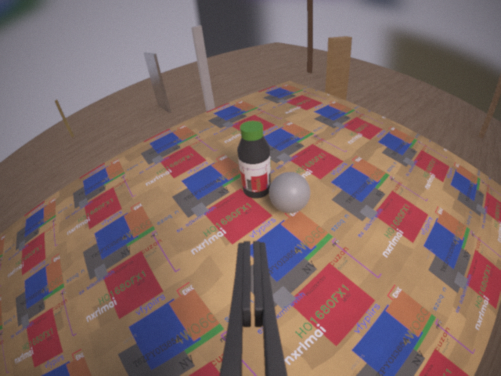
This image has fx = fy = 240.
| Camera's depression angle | 44 deg |
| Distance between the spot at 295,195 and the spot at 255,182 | 6.7 centimetres |
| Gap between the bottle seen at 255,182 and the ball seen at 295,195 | 1.1 centimetres |
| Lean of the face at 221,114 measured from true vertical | 90 deg |
